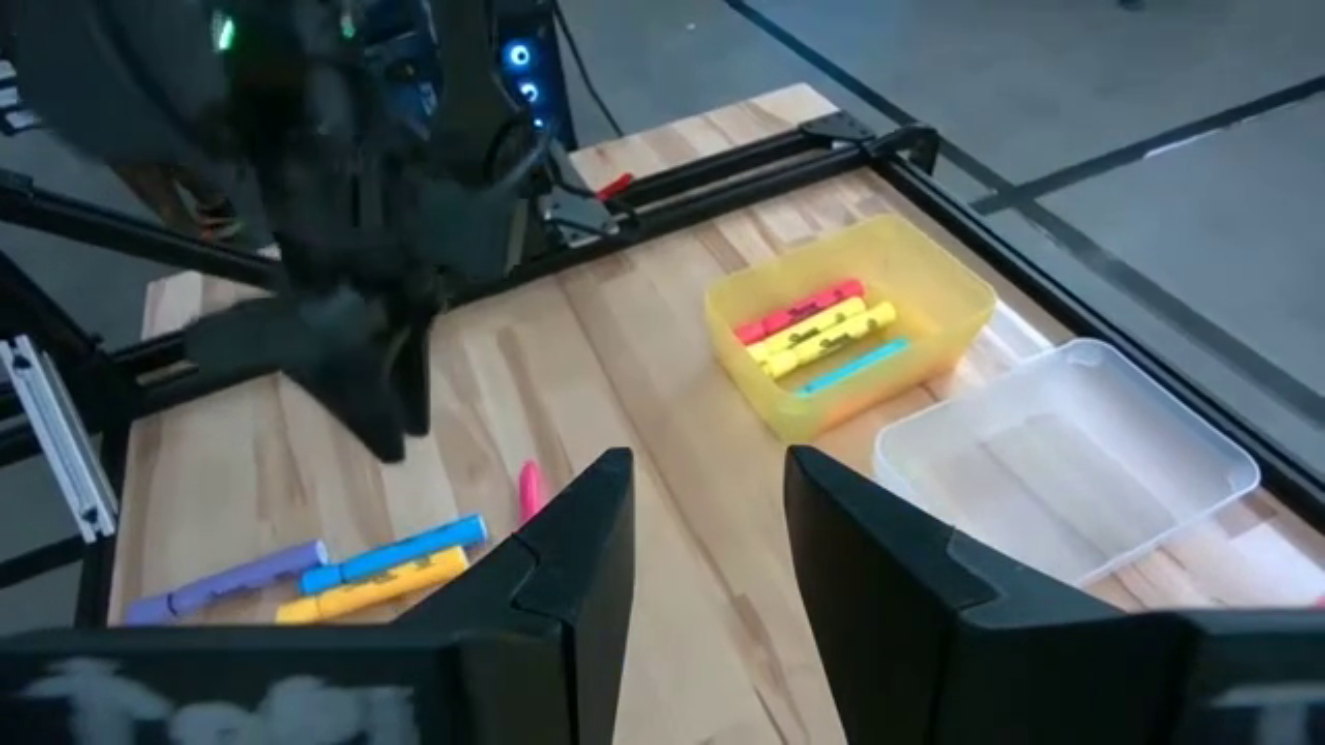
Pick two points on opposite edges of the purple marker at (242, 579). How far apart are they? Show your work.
True size ≈ 13.8 cm
Edge pixels: (126, 620), (325, 550)
Apparent size = √((325 − 126)² + (620 − 550)²) = 211 px
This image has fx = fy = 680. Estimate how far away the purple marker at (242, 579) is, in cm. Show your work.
Distance = focal length × true size ÷ apparent size = 680 × 13.8 ÷ 211 = 44.5 cm
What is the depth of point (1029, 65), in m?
2.562
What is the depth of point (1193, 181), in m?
2.015
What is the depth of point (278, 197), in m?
0.277
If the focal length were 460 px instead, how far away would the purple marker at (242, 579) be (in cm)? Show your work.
Distance = focal length × true size ÷ apparent size = 460 × 13.8 ÷ 211 = 30.1 cm
